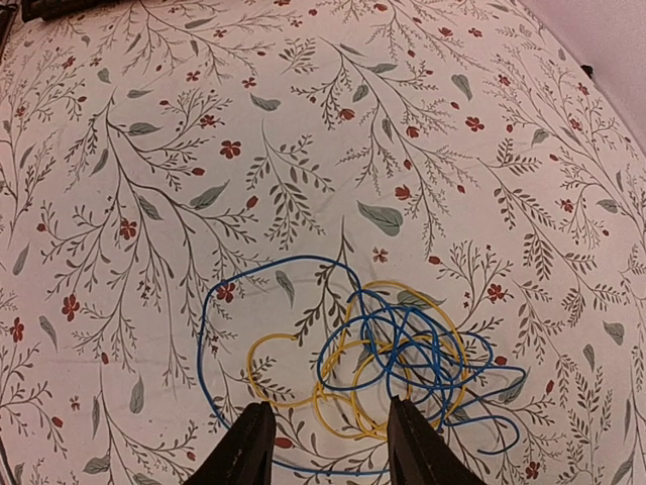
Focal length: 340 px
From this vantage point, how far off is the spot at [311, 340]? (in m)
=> 0.204 metres
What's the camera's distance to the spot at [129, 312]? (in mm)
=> 202 millimetres
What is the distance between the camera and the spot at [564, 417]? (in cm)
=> 18.9 centimetres
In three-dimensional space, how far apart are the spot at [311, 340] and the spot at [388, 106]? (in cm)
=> 18.8 centimetres
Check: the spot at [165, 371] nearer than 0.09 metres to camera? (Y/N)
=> N
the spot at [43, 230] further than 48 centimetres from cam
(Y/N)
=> N
